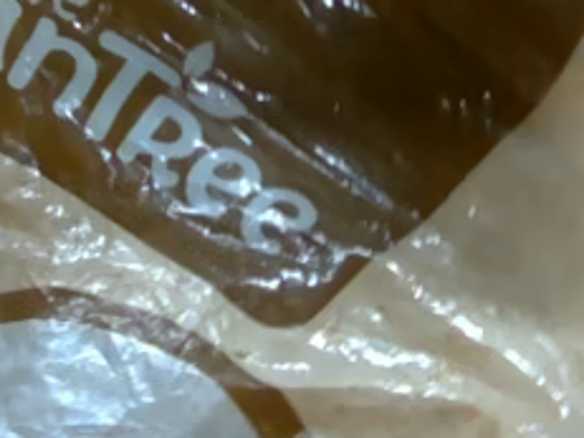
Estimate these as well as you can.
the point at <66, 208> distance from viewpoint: 0.094 meters
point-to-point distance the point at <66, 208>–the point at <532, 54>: 0.054 meters
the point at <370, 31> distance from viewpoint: 0.086 meters
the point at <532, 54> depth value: 0.086 meters
